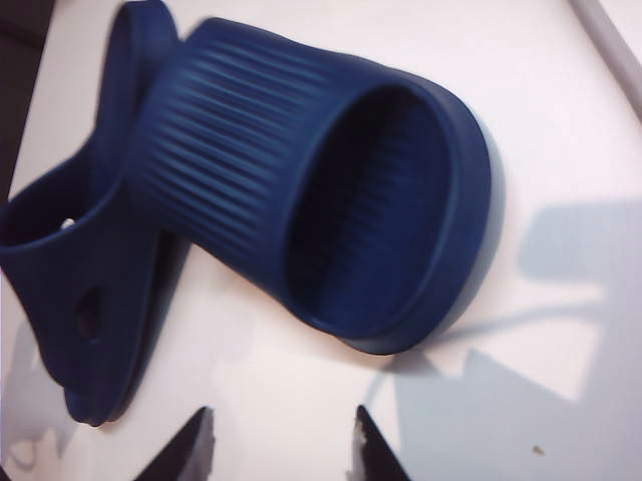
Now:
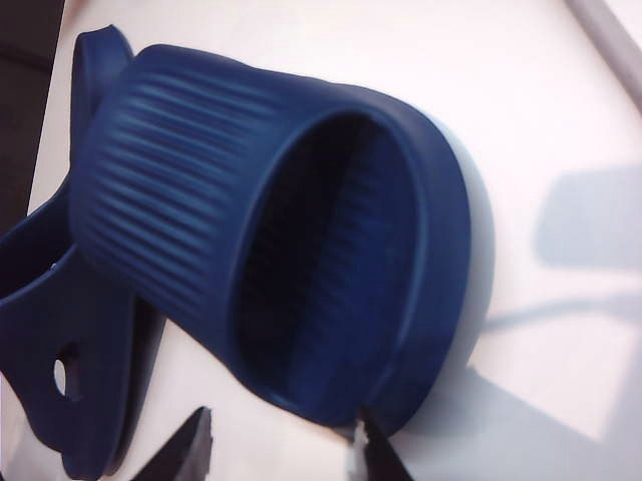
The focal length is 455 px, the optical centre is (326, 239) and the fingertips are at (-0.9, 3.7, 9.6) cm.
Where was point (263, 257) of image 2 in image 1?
[309, 203]
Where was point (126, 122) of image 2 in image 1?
[191, 81]
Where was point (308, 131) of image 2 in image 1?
[359, 97]
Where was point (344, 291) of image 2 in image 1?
[375, 236]
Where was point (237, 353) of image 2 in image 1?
[285, 281]
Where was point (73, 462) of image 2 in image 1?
[79, 403]
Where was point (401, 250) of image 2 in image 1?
[431, 202]
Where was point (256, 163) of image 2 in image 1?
[313, 121]
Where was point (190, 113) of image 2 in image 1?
[251, 77]
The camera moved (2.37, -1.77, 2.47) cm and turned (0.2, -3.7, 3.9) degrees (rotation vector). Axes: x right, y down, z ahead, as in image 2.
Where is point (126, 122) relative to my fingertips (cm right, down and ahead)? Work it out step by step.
In image 1: (191, 81)
Lens distortion: small
Without the rotation = (191, 81) rotated by (-0.2, 3.7, -3.9) degrees = (212, 94)
Parallax in x = 212 - 126 = 86 px
Pixels from centre = 212 - 326 = -114 px
Depth = (focal length · move right - pixels from centre · move ahead) / parallax = (455 · 2.37 - (-114) · 2.47) / 86 = (1078.35 - (-281.58)) / 86 = 1359.93 / 86 = 15.8 cm
Right of the camera = (x - centre x) · depth / focal length = (126 - 326) · 15.8 / 455 = -6.9 cm
Down from the camera = (y - centre y) · depth / focal length = (122 - 239) · 15.8 / 455 = -4.1 cm
Offset = (right, down, depth) - fingertips = (-6.9, -4.1, 15.8) - (-0.9, 3.7, 9.6) = (-6.0, -7.8, 6.2) cm
If I closed now, would that point be between the fingertips? no
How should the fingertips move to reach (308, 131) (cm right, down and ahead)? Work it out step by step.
In image 1: (359, 97)
Lens distortion: small
Without the rotation = (359, 97) rotated by (-0.2, 3.7, -3.9) degrees = (379, 95)
Parallax in x = 379 - 308 = 71 px
Pixels from centre = 379 - 326 = 53 px
Depth = (focal length · move right - pixels from centre · move ahead) / parallax = (455 · 2.37 - 53 · 2.47) / 71 = (1078.35 - 130.91) / 71 = 947.44 / 71 = 13.3 cm
Right of the camera = (x - centre x) · depth / focal length = (308 - 326) · 13.3 / 455 = -0.5 cm
Down from the camera = (y - centre y) · depth / focal length = (131 - 239) · 13.3 / 455 = -3.2 cm
Offset = (right, down, depth) - fingertips = (-0.5, -3.2, 13.3) - (-0.9, 3.7, 9.6) = (0.4, -6.9, 3.7) cm
If I closed now, would that point be between the fingertips? no
